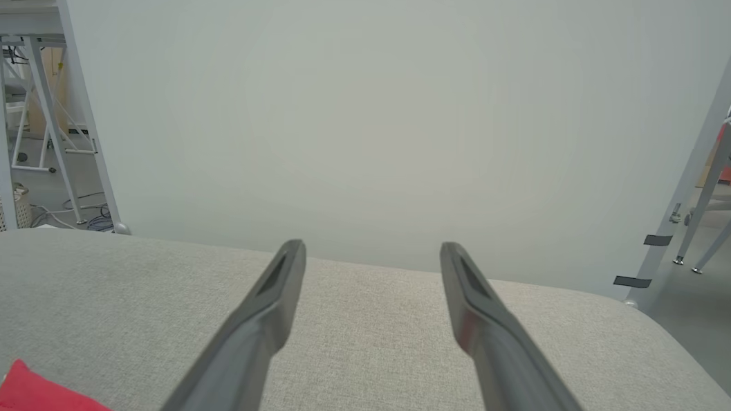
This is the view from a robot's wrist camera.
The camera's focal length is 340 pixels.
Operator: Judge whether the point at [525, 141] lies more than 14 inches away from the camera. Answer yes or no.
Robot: yes
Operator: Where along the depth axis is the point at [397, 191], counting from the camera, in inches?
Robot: 26.1 inches
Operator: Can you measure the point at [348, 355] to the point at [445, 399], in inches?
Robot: 3.8 inches
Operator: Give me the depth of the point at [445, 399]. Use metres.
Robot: 0.286 metres
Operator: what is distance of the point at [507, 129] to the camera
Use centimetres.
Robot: 58.0 centimetres
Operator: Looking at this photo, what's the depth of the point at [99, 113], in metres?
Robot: 0.735 metres
